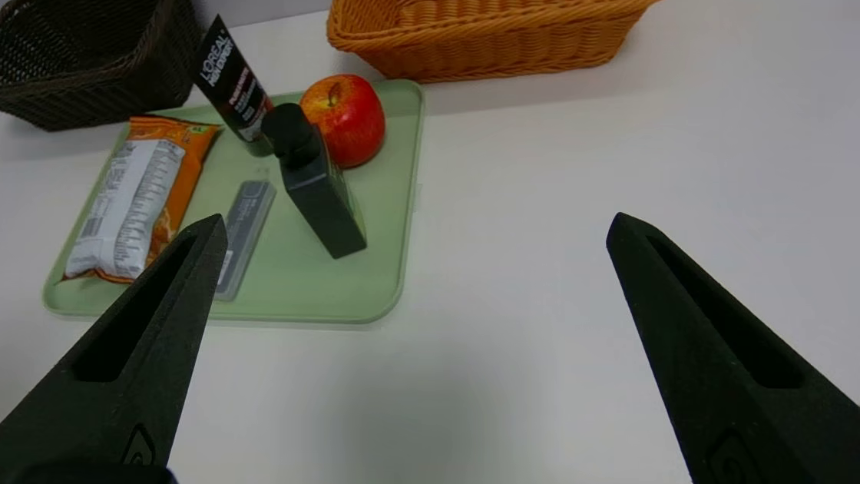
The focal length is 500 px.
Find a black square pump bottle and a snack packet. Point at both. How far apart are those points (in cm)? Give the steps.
Black square pump bottle: at (315, 185), depth ≈ 35.1 cm
Snack packet: at (141, 200), depth ≈ 47.2 cm
Gap in the image plane ≈ 18.0 cm
Depth gap = 47.2 - 35.1 = 12.1 cm
Total distance = √(gap in the image plane² + depth gap²) = √(18.0² + 12.1²) = 21.7 cm
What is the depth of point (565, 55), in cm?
44.7
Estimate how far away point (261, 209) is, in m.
0.472
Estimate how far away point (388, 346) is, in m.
0.383
